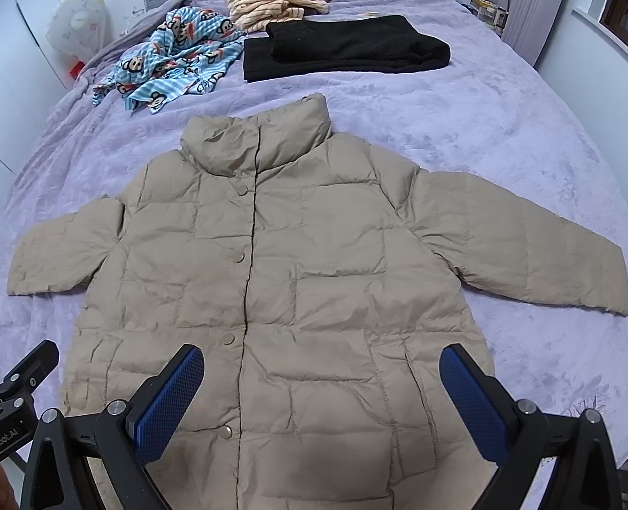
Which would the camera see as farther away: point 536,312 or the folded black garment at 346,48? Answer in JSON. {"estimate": "folded black garment at 346,48"}
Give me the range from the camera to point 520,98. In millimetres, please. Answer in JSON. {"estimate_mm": 459}
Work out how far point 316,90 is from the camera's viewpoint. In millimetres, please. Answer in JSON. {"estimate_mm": 481}
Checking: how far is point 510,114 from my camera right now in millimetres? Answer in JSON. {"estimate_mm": 433}
